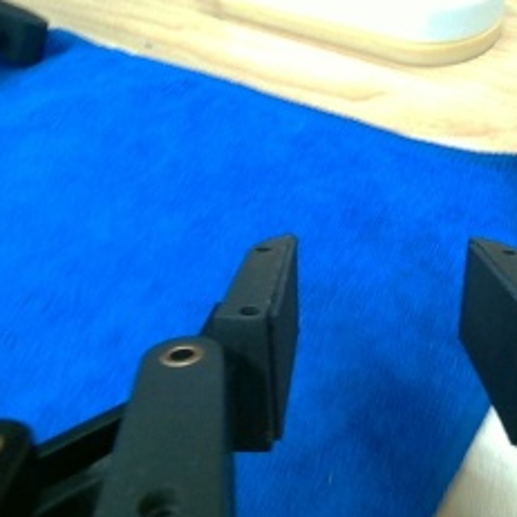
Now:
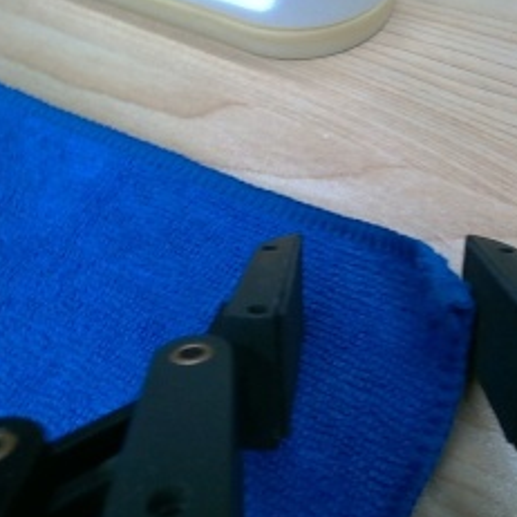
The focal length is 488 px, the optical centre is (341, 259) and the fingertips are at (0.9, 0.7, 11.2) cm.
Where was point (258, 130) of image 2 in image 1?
[407, 108]
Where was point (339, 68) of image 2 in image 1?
[462, 71]
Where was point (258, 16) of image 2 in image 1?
[399, 34]
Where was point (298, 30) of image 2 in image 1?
[430, 43]
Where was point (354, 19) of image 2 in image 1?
[471, 38]
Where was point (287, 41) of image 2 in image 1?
[422, 52]
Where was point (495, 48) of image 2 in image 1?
out of view
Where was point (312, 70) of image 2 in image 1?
[443, 73]
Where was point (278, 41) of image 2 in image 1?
[416, 52]
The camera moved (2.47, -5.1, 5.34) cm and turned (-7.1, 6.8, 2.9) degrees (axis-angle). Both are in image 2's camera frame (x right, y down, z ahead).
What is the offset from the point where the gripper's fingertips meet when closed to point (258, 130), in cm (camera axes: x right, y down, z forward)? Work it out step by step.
Same point in image 1: (407, 108)
Lens distortion: small
Corrected for the turn = (407, 108) rotated by (7.1, -6.8, -2.9) degrees = (341, 38)
Disparity in y = 38 - 130 = -92 px
Pixels from centre = 38 - 259 = -221 px
Depth = (focal length · move down - pixels from centre · move ahead) / disparity = (488 · (-5.1) - (-221) · 5.34) / (-92) = (-2488.8 - (-1180.14)) / (-92) = -1308.66 / (-92) = 14.2 cm
Right of the camera = (x - centre x) · depth / focal length = (258 - 341) · 14.2 / 488 = -2.4 cm
Down from the camera = (y - centre y) · depth / focal length = (130 - 259) · 14.2 / 488 = -3.8 cm
From the fingertips = (right, down, depth) - fingertips = (-2.4, -3.8, 14.2) - (0.9, 0.7, 11.2) = (-3.3, -4.5, 3.0) cm
Between the fingers? no
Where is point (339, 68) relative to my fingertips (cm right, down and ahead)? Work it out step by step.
Same point in image 1: (462, 71)
Lens distortion: small
Corrected for the turn = (462, 71) rotated by (7.1, -6.8, -2.9) degrees = (396, -2)
Disparity in y = -2 - 68 = -70 px
Pixels from centre = -2 - 259 = -261 px
Depth = (focal length · move down - pixels from centre · move ahead) / disparity = (488 · (-5.1) - (-261) · 5.34) / (-70) = (-2488.8 - (-1393.74)) / (-70) = -1095.06 / (-70) = 15.6 cm
Right of the camera = (x - centre x) · depth / focal length = (339 - 341) · 15.6 / 488 = -0.1 cm
Down from the camera = (y - centre y) · depth / focal length = (68 - 259) · 15.6 / 488 = -6.1 cm
From the fingertips = (right, down, depth) - fingertips = (-0.1, -6.1, 15.6) - (0.9, 0.7, 11.2) = (-1.0, -6.8, 4.4) cm
Between the fingers? no
